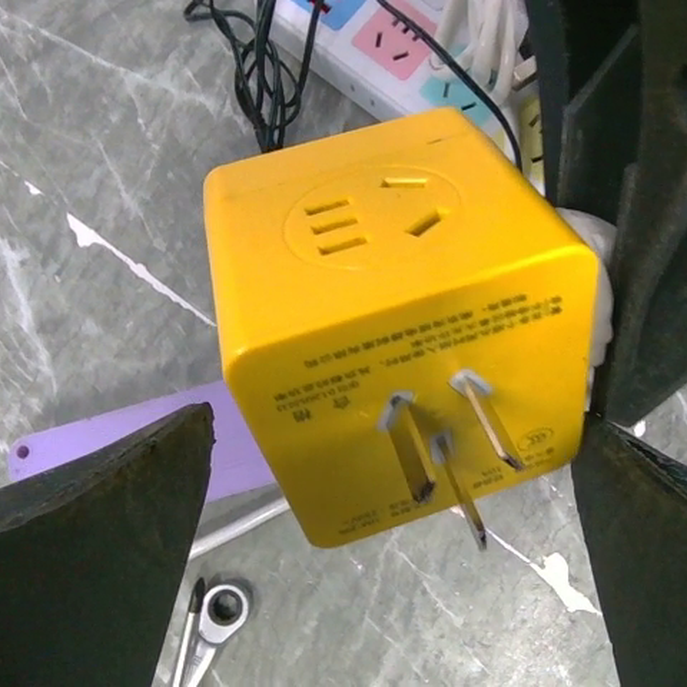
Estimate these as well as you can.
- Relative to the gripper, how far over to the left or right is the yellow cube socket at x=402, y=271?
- right by 0.4 centimetres
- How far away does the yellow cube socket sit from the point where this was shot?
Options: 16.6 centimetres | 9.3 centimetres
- 9.3 centimetres
